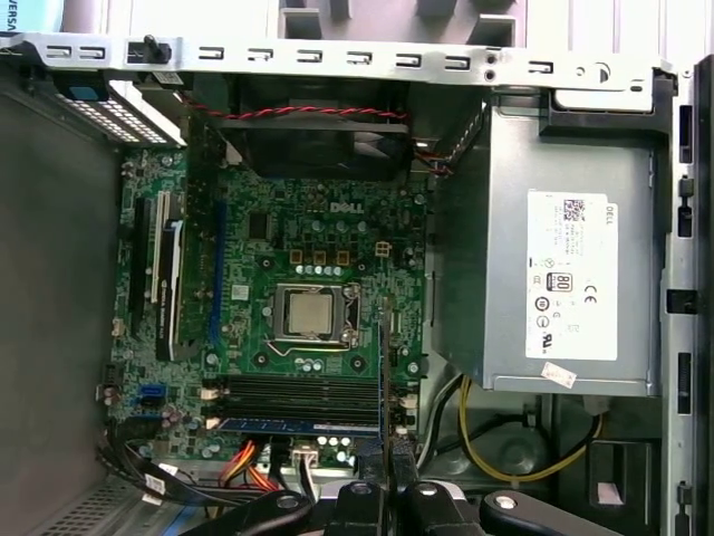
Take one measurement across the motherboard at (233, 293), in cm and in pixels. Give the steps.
Real size ≈ 24.3 cm
Opposite edges: (117, 281), (423, 314)
Size in pixels = sqrt((423 - 117)^2 + (314 - 281)^2) = 308 px
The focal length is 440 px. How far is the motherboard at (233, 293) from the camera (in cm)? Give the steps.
Depth = focal length * real size / size in pixels = 440 * 24.3 / 308 = 34.7 cm
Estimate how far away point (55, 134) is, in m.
0.28
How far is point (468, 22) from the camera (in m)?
0.37
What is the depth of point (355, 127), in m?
0.21
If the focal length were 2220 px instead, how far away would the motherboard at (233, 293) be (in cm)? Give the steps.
Depth = focal length * real size / size in pixels = 2220 * 24.3 / 308 = 175.1 cm
